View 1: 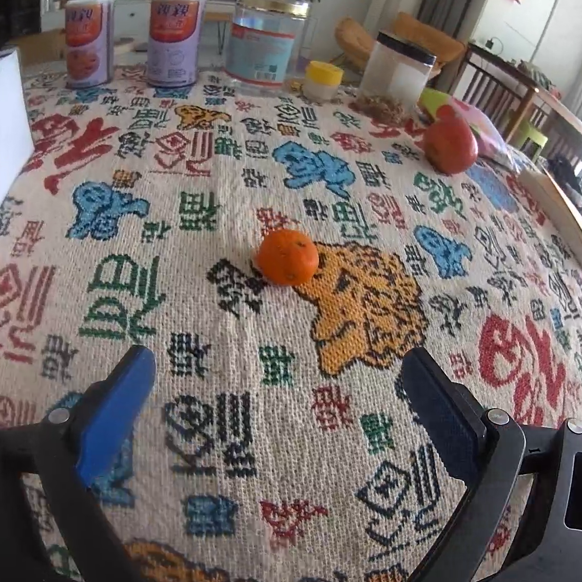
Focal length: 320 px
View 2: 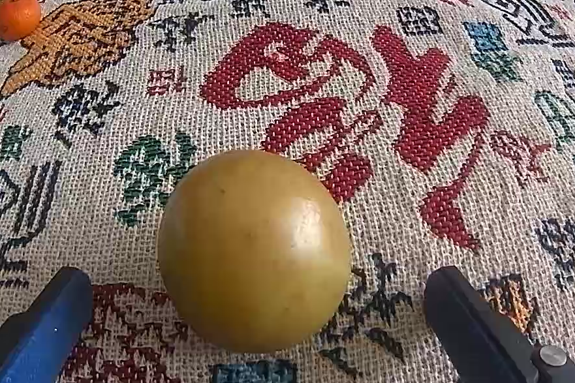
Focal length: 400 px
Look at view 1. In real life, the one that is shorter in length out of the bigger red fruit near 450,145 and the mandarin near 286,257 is the mandarin.
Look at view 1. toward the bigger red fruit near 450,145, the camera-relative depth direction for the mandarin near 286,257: farther
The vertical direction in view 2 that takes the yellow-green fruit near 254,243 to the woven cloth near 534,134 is up.
